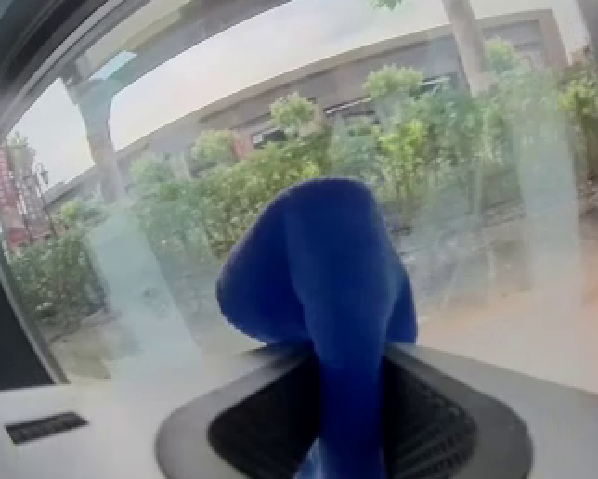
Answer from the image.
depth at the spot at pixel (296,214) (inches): 4.1
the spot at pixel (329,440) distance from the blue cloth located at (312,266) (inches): 2.5
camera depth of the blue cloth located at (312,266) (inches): 4.0
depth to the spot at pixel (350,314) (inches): 3.6
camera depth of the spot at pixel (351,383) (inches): 3.5
